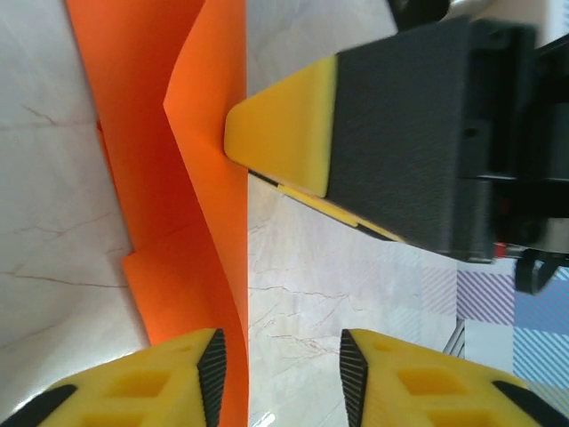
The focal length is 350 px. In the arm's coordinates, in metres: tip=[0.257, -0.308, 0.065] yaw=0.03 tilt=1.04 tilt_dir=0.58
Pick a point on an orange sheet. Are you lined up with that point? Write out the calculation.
Orange sheet: pixel (187, 269)
Spot straight below the gripper: (171, 320)
Offset right in the image ≈ 0.006 m
Offset up in the image ≈ 0.017 m
Image right, in the arm's axes = (cos(yaw), sin(yaw)) = (cos(0.03), sin(0.03)) = (1.000, 0.030)
Image up, in the arm's axes = (-sin(yaw), cos(yaw)) = (-0.030, 1.000)
Move = offset right × image right + offset up × image up = 0.006 × (1.000, 0.030) + 0.017 × (-0.030, 1.000) = (0.005, 0.017) m
New position = tip + move = (0.257, -0.308) + (0.005, 0.017) = (0.262, -0.291) m
Length of the move = √(0.005² + 0.017²) = 0.018 m
Lined up (within 0.02 m)? 0.018 < 0.02, so yes
